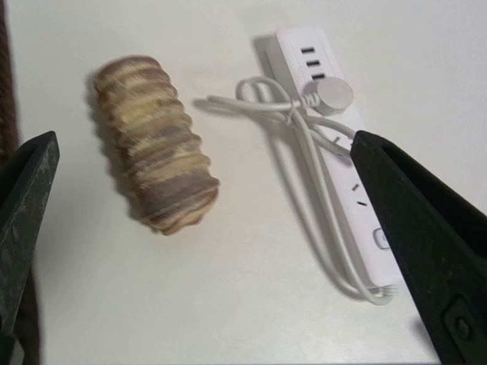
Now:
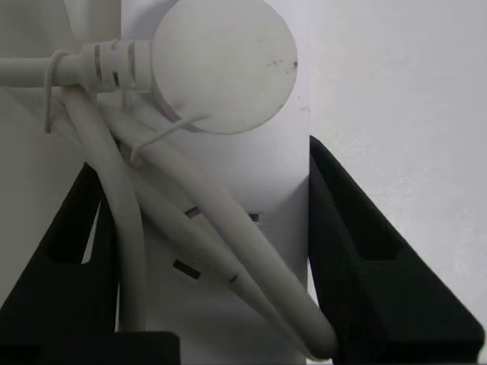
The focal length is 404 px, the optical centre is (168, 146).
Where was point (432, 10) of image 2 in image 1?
[374, 104]
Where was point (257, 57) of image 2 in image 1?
[336, 102]
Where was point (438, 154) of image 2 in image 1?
hidden
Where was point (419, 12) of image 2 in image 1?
[370, 105]
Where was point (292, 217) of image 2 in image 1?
[347, 151]
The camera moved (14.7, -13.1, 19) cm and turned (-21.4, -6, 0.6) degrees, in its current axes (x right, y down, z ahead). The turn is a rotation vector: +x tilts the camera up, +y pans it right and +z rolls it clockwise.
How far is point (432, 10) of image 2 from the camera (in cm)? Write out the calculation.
Same point in image 1: (374, 104)
Lens distortion: small
With the camera's turn undone = (374, 104) rotated by (21.4, 6, -0.6) degrees = (460, -75)
Parallax in y = -75 - 10 = -85 px
Pixels from centre = -75 - 146 = -221 px
Depth = (focal length × move down - pixels from centre × move ahead) / parallax = (404 × (-13.1) - (-221) × 19) / (-85) = (-5292.4 - (-4199)) / (-85) = -1093.4 / (-85) = 12.9 cm
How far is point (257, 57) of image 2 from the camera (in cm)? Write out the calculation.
Same point in image 1: (336, 102)
Lens distortion: small
With the camera's turn undone = (336, 102) rotated by (21.4, 6, -0.6) degrees = (413, -76)
Parallax in x = 413 - 257 = 156 px
Pixels from centre = 413 - 168 = 245 px
Depth = (focal length × move right - pixels from centre × move ahead) / parallax = (404 × 14.7 - 245 × 19) / 156 = (5938.8 - 4655) / 156 = 1283.8 / 156 = 8.2 cm
